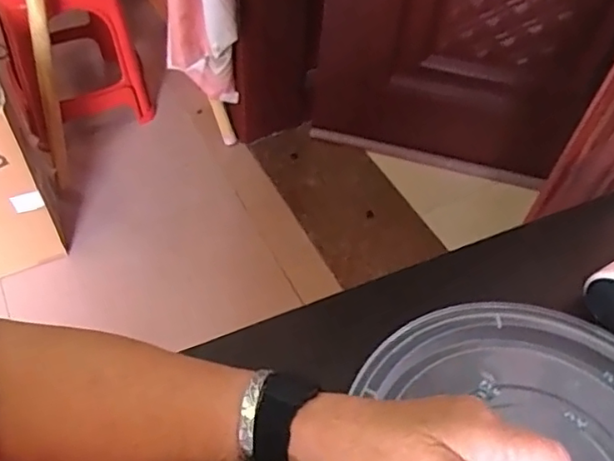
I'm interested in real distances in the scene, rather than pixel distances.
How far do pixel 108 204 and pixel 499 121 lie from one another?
38.02 inches

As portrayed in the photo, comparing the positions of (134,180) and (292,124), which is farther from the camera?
(292,124)

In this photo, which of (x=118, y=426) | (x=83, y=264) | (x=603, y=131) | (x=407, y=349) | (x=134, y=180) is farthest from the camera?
(x=134, y=180)

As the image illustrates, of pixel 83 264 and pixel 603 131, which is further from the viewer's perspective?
pixel 83 264

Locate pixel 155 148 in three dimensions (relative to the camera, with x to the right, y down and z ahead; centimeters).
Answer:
(-41.1, -22.1, 152.6)

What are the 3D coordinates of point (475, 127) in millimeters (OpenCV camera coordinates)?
(408, -253, 1477)

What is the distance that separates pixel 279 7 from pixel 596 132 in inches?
36.48

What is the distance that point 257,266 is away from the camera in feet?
4.26

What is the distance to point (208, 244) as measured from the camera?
1306mm

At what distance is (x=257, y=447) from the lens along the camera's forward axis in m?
0.29

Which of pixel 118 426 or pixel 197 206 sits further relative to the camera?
pixel 197 206

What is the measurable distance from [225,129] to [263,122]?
0.12 m

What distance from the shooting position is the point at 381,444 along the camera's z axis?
0.908 feet

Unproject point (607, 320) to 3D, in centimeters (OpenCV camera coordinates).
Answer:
(20.5, 6.2, 42.0)

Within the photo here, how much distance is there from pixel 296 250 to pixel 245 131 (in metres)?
0.47

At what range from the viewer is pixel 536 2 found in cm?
122.8

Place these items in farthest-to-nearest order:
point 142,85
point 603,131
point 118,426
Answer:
1. point 142,85
2. point 603,131
3. point 118,426

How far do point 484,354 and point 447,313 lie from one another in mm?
36

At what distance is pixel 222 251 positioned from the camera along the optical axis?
1.30 m

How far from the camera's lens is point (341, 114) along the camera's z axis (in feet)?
5.21

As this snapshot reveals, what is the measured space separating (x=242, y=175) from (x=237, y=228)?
179 millimetres

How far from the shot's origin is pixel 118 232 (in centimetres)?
133.5

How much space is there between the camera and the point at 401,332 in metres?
0.41
